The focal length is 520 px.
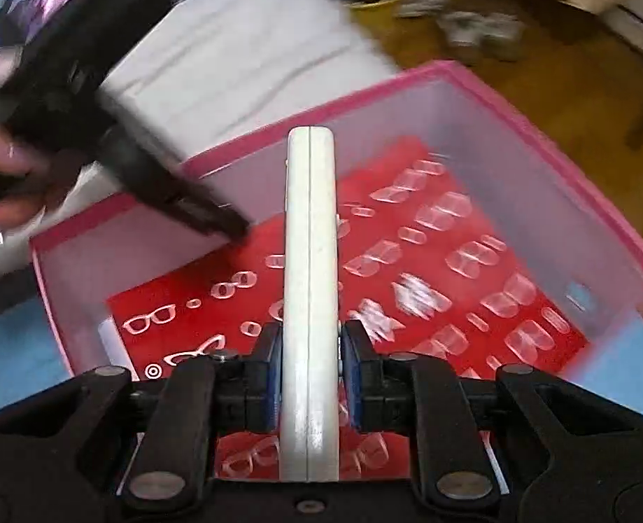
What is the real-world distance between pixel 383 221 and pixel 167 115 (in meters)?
0.221

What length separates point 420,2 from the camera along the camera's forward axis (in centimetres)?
124.2

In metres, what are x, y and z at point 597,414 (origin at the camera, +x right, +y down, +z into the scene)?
(0.045, 0.026, 0.075)

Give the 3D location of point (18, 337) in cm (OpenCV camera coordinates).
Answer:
(-21.3, 5.8, 32.1)

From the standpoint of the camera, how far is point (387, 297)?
32.8 centimetres

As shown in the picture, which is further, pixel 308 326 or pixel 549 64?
pixel 549 64

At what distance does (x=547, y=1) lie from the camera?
4.616ft

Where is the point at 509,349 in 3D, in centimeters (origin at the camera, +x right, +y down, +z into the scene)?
(11.6, 5.6, 30.7)

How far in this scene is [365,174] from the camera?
1.241ft

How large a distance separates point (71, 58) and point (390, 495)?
0.545 ft

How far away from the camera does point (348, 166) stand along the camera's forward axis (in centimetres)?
37.4

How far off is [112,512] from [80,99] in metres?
0.157

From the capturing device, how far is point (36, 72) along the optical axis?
0.151 m

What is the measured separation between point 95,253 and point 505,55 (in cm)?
120.6

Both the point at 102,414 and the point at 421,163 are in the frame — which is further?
the point at 421,163

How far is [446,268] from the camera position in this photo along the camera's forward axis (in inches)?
13.39

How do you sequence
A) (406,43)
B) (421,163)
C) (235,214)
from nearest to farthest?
(235,214), (421,163), (406,43)

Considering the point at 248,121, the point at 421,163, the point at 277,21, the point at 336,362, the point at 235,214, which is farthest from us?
the point at 277,21

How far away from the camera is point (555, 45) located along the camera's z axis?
1273mm

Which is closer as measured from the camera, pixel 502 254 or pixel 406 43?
pixel 502 254

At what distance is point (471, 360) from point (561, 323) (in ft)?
0.233

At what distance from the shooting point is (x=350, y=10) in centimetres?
90.8

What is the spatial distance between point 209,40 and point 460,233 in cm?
33.7
